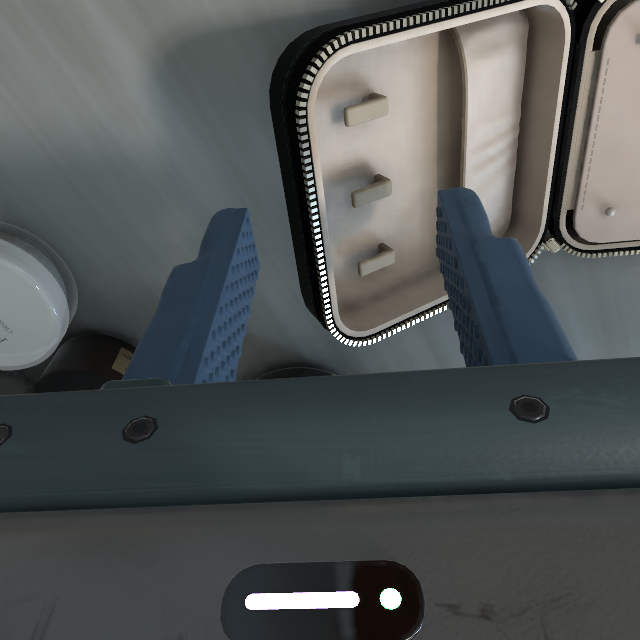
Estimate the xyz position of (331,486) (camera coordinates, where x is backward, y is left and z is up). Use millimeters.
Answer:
(-64, -1, -19)

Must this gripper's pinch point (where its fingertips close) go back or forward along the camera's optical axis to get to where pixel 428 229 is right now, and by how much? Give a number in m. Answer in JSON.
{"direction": "forward", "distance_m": 0.049}

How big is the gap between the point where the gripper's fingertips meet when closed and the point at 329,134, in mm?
32

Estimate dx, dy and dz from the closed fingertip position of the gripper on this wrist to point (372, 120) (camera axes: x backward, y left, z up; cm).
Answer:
(-1.4, -0.9, 3.6)

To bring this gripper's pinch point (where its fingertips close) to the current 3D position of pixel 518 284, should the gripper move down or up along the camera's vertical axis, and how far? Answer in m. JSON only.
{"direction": "down", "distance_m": 0.019}

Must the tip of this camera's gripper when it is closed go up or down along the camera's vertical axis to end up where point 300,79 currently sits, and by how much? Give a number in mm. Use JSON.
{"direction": "up", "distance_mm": 35}

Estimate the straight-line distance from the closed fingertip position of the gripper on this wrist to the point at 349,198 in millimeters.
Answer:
28

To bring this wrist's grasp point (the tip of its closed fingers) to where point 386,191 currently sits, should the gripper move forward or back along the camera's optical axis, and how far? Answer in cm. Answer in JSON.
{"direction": "forward", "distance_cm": 2.0}

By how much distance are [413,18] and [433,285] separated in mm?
95

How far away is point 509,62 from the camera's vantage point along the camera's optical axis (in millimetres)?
184

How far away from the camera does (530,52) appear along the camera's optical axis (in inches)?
7.49

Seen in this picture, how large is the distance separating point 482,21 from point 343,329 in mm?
105

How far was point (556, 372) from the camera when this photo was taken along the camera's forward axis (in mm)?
75

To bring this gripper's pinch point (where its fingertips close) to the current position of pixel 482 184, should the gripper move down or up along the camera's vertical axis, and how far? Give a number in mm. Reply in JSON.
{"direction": "up", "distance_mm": 23}

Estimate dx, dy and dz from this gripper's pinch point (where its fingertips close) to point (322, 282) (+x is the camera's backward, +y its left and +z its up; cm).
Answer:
(-1.3, 0.6, -1.4)

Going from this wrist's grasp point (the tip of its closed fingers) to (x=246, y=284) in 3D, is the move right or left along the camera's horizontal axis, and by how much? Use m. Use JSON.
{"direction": "left", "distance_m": 0.026}

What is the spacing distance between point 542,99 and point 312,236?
9.8 centimetres

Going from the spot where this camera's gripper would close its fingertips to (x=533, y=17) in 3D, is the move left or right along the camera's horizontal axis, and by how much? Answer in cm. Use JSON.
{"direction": "right", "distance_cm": 6.2}

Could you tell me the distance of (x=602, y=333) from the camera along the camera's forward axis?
284 mm

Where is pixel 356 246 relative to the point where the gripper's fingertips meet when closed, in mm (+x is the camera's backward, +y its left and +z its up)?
(-36, -6, 0)
